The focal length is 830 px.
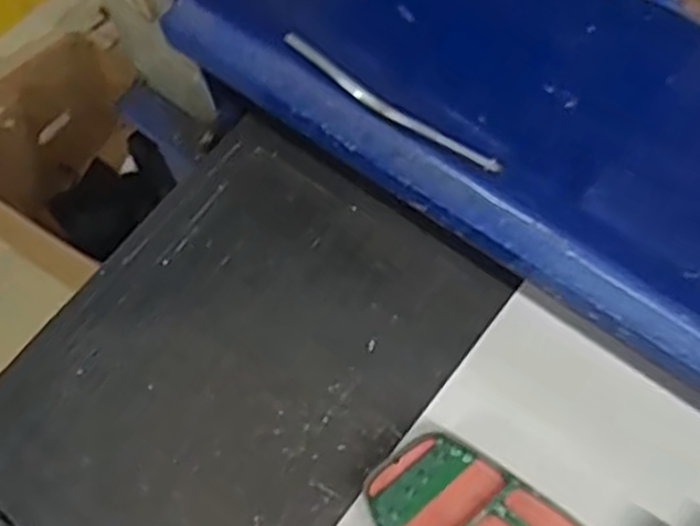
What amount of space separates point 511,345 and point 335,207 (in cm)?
17.1

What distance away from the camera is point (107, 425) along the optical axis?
58.9 cm

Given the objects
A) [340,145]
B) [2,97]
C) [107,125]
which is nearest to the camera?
[340,145]

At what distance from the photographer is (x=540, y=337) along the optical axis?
585 millimetres

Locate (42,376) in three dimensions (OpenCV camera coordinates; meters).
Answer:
(-0.221, 0.082, 0.604)

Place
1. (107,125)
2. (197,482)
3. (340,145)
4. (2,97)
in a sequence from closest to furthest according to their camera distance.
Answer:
1. (340,145)
2. (197,482)
3. (2,97)
4. (107,125)

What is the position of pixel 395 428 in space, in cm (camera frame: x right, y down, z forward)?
(3.1, 11.2, 55.9)

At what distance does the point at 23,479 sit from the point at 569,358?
1.280 ft

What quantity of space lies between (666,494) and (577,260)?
19.5 centimetres

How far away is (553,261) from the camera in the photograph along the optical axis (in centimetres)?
46.1

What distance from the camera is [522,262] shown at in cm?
47.1

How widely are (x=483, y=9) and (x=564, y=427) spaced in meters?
0.313

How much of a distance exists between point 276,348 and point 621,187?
0.934ft

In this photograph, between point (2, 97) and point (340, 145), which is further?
point (2, 97)

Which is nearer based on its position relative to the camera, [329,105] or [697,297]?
[697,297]

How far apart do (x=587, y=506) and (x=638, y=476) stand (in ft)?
0.139

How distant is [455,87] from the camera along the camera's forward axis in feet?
1.405

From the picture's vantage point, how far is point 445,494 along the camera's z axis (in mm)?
514

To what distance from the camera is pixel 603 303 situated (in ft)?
1.482

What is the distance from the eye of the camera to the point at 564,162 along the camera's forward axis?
0.409m

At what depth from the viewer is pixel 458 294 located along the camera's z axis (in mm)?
592

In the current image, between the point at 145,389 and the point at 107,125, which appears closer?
the point at 145,389

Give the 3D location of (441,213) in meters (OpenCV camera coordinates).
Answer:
(0.053, -0.029, 0.487)
